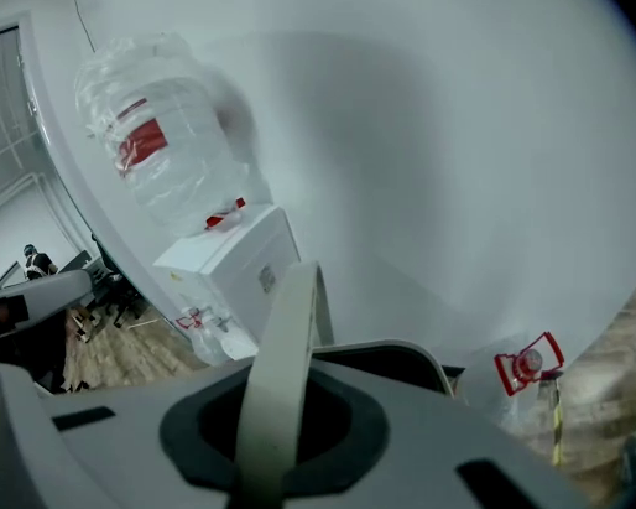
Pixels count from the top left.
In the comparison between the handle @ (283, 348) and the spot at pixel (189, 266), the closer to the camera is the handle @ (283, 348).
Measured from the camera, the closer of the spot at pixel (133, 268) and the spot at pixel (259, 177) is the spot at pixel (259, 177).
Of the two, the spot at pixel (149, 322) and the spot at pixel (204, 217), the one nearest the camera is the spot at pixel (204, 217).
